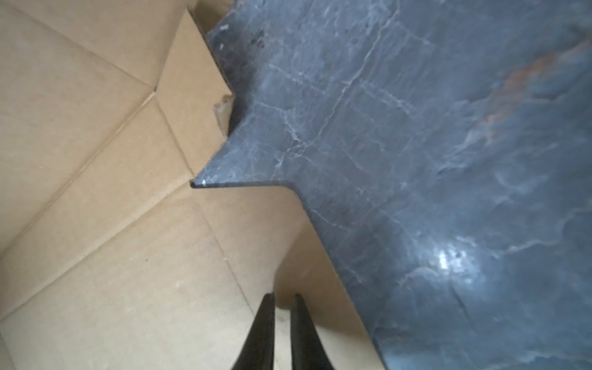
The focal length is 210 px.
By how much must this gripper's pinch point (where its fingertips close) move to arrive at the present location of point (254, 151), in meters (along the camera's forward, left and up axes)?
(0.000, 0.012, 0.065)

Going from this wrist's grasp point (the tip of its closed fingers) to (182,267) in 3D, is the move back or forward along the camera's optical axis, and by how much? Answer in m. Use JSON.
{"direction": "forward", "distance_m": 0.020}

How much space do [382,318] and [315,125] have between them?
8.0 cm

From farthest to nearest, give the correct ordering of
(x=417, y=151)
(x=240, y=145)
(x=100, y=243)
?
(x=100, y=243), (x=240, y=145), (x=417, y=151)

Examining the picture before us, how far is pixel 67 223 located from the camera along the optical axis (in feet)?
0.487

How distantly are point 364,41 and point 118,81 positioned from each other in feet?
0.351

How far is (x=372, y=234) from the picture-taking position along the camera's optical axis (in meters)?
0.084

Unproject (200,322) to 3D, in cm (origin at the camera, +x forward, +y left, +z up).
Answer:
(11.5, 4.5, -7.1)

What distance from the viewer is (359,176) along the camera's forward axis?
82mm

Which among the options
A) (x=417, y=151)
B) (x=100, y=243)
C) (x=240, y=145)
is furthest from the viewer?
(x=100, y=243)

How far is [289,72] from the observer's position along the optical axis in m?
0.085

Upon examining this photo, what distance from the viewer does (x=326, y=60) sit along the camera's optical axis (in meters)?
0.080

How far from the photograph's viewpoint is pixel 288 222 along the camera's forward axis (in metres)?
0.093

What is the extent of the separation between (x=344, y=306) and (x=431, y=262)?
0.127 ft

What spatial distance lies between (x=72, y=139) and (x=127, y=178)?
0.031 metres

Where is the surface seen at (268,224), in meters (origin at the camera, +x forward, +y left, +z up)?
(0.096, 0.007, -0.017)

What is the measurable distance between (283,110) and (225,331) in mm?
109

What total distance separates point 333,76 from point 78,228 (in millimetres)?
186

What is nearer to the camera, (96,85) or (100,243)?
(96,85)

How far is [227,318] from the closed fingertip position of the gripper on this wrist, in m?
0.035

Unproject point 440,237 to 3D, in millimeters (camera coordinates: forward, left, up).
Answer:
(76, -58, -18)

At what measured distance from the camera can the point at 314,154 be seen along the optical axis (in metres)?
0.087

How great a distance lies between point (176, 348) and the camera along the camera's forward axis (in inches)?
4.88

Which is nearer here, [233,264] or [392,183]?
[392,183]

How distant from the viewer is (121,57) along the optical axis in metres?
0.088

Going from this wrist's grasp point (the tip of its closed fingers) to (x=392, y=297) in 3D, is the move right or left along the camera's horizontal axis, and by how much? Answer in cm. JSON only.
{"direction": "right", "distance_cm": 4.6}

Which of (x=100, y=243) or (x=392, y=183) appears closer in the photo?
(x=392, y=183)
